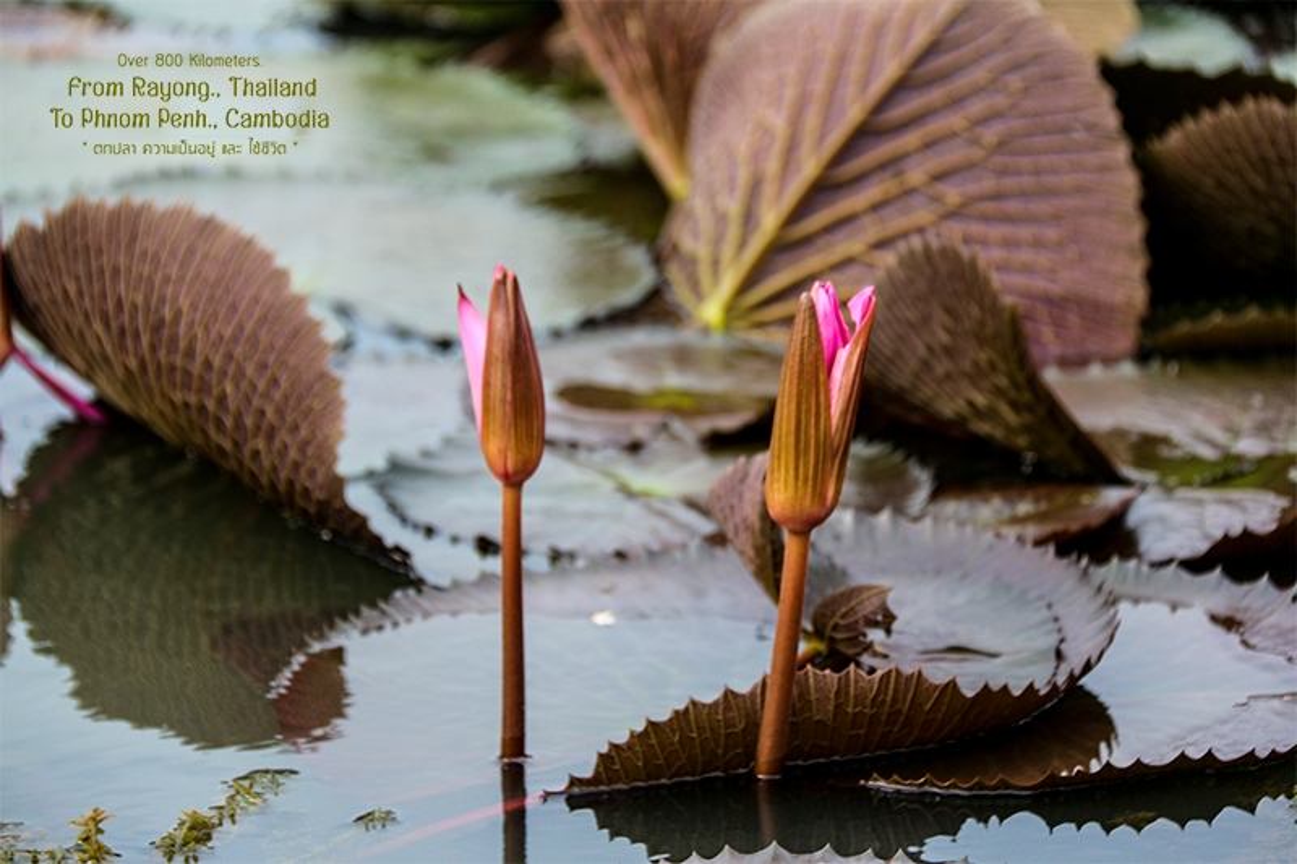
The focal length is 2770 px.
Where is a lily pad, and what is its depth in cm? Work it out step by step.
Location: (908, 667)
Edges: (568, 788), (1093, 584)
Size in pixels = sqrt((1093 - 568)^2 + (788 - 584)^2) = 563 px
True size ≈ 20.1 cm
Distance from the camera = focal length * true size / size in pixels = 2770 * 20.1 / 563 = 98.9 cm
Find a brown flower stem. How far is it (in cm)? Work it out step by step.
Location: (513, 629)
Edges: (506, 483), (513, 756)
Size in pixels = sqrt((513 - 506)^2 + (756 - 483)^2) = 273 px
True size ≈ 8.9 cm
Distance from the camera = focal length * true size / size in pixels = 2770 * 8.9 / 273 = 90.3 cm
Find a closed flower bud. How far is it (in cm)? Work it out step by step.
Location: (505, 381)
Edges: (496, 268), (517, 483)
Size in pixels = sqrt((517 - 496)^2 + (483 - 268)^2) = 216 px
True size ≈ 6.8 cm
Distance from the camera = focal length * true size / size in pixels = 2770 * 6.8 / 216 = 87.2 cm
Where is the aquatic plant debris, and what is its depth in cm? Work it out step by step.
Location: (219, 814)
Edges: (161, 855), (291, 769)
Size in pixels = sqrt((291 - 161)^2 + (855 - 769)^2) = 156 px
True size ≈ 5.2 cm
Distance from the camera = focal length * true size / size in pixels = 2770 * 5.2 / 156 = 92.3 cm
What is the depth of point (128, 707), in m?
1.02
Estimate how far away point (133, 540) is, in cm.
119.2
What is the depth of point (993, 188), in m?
1.42
